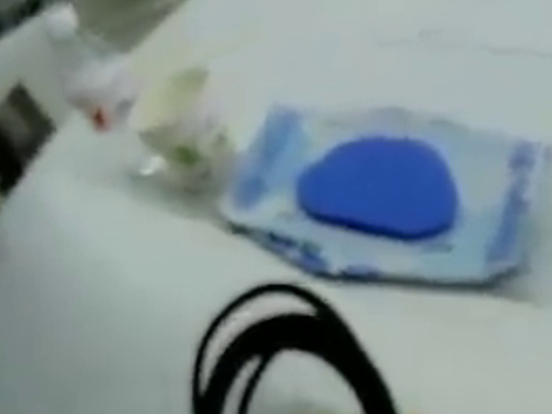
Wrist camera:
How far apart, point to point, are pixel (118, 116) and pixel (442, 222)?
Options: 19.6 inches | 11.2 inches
11.2 inches
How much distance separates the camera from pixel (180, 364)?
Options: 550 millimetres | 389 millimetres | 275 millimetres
275 millimetres
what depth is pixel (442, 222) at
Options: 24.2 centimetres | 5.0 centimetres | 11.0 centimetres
24.2 centimetres
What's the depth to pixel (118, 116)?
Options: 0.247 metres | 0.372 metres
0.372 metres
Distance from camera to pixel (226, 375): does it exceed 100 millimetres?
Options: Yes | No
Yes
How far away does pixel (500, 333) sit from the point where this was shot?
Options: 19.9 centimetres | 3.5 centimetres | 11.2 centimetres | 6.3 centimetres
19.9 centimetres
